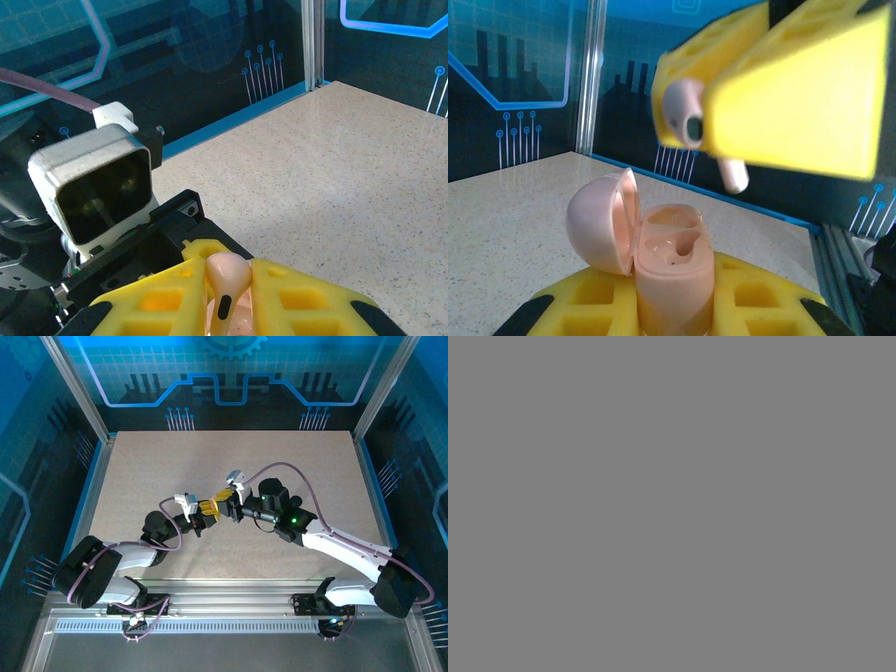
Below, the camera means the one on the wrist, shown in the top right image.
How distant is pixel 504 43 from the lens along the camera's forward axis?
22.64 inches

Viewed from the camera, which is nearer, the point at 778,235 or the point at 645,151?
the point at 778,235

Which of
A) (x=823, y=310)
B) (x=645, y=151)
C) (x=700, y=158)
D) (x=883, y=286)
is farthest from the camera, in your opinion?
(x=645, y=151)

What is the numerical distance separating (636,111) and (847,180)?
1.907 ft

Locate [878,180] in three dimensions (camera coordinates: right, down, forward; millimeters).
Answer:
(467, 30, 611)

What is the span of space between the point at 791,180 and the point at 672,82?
2.256 ft

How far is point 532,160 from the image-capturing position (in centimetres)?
72.8

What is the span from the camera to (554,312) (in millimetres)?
57

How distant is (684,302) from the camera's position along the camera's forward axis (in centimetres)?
6.0

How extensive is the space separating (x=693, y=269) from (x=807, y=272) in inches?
19.72

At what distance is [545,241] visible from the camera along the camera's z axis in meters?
0.426

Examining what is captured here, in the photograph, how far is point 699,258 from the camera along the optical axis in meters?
0.066

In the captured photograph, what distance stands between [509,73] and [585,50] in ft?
0.824

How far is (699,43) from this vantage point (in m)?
0.087

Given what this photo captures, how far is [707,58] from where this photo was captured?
0.075 m

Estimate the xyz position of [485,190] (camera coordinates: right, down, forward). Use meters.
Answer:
(-0.371, 0.045, 0.537)

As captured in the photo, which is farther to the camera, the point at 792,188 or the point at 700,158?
the point at 700,158

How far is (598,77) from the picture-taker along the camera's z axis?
0.823 metres

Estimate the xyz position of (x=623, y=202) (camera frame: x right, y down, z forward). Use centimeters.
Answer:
(-1.3, 1.0, 7.4)

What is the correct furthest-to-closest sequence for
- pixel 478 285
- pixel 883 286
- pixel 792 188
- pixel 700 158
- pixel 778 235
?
pixel 700 158 > pixel 792 188 > pixel 778 235 > pixel 883 286 > pixel 478 285

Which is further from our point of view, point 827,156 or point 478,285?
point 478,285

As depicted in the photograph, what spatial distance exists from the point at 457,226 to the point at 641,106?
52.5 centimetres

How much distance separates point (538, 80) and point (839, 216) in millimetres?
815
